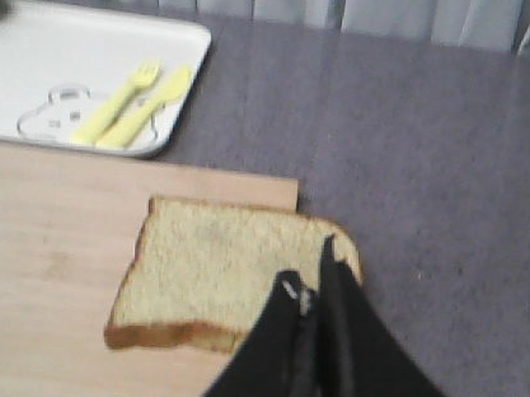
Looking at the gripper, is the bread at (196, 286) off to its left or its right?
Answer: left
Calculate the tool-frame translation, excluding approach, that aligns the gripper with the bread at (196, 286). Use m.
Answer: left: 0.067 m, down: 0.136 m
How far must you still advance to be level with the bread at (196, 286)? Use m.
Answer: 0.216 m
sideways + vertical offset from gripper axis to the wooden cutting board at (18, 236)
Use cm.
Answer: left: 18.9 cm, down: 12.7 cm
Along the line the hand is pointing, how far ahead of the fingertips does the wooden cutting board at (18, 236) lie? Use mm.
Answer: 261 mm
